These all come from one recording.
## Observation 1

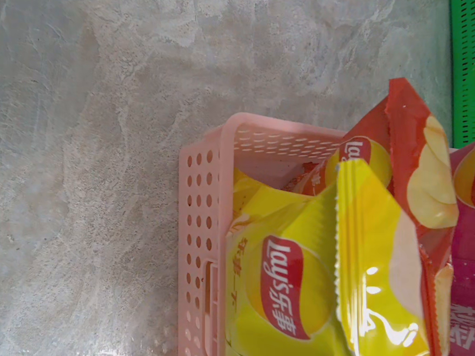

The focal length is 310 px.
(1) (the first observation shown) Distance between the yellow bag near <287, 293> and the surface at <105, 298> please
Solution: 164 mm
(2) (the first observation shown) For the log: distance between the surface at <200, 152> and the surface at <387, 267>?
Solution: 150 mm
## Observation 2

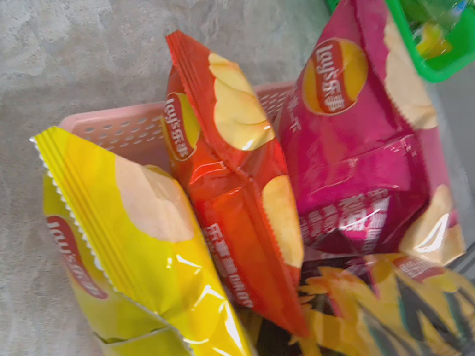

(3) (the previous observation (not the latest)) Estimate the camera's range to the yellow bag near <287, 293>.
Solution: 123 mm
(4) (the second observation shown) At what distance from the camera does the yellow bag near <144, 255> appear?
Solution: 108 mm
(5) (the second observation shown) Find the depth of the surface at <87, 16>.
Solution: 309 mm
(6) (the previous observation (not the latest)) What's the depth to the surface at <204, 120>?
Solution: 292 mm
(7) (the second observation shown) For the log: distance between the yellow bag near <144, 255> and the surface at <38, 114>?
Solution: 224 mm
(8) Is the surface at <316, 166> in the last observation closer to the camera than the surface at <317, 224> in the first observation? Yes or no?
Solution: no
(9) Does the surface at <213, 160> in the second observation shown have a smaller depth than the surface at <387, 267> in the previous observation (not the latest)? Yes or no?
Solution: no
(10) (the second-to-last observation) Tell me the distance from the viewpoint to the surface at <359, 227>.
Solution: 110 mm
